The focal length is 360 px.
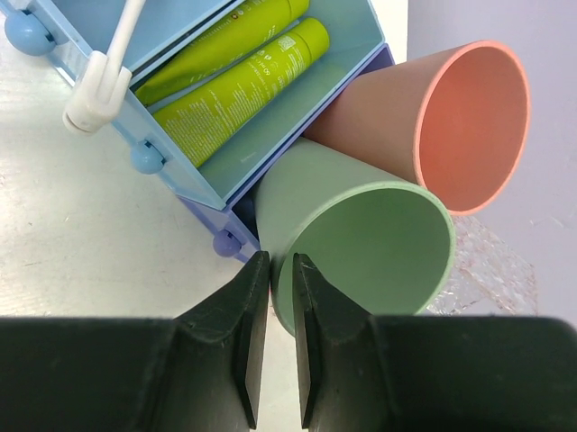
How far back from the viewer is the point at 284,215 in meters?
0.154

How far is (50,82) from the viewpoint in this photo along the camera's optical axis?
0.638 feet

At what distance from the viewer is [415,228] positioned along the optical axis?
18.2 cm

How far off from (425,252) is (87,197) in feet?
0.648

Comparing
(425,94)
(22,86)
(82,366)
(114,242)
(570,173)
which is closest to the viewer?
(82,366)

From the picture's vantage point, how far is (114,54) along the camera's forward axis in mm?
138

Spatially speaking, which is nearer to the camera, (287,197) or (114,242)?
(287,197)

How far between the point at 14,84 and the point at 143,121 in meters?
0.089

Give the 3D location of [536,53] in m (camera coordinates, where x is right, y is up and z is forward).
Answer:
(0.224, 0.145, 0.314)

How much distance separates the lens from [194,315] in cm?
8.0

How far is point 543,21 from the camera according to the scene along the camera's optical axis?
306 mm

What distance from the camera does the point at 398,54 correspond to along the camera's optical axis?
0.361 m

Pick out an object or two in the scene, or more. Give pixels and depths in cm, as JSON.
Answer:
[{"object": "bin", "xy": [270, 135], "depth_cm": 21.7}, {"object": "green cup", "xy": [361, 261], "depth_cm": 20.8}]

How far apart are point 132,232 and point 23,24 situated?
0.126 meters

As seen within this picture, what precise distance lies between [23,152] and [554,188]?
1.349ft

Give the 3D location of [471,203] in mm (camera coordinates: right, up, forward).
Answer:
(106, 6, 202)

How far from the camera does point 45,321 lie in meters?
0.033
